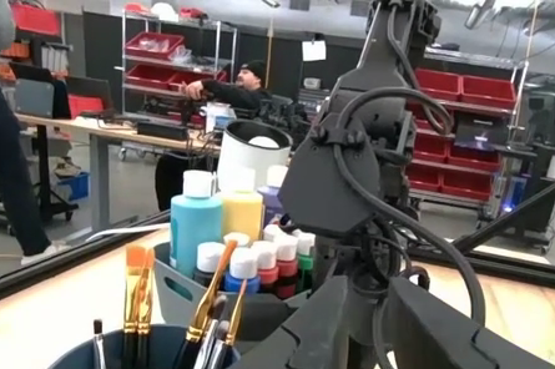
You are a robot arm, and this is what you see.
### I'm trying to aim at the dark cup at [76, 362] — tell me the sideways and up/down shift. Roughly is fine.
left: 134 mm / down: 71 mm

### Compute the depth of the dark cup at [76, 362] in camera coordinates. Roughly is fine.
192 mm

